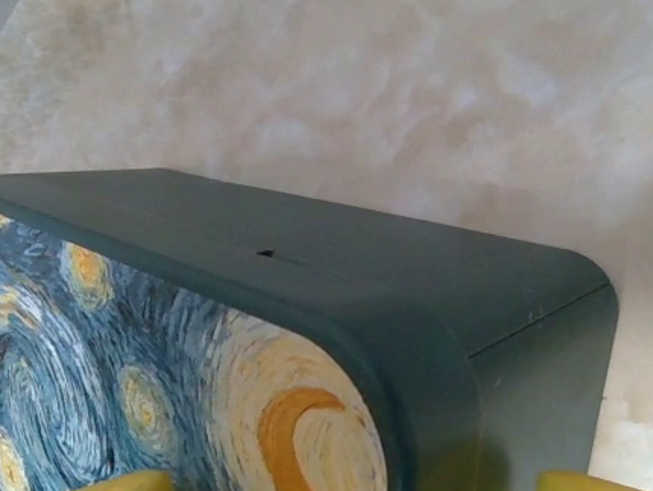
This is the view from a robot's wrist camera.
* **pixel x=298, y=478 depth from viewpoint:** 0.070 meters
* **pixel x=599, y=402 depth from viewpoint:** 0.118 meters
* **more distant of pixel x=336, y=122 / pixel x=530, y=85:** pixel x=336, y=122
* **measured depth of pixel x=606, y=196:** 0.114 meters
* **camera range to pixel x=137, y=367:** 0.094 meters
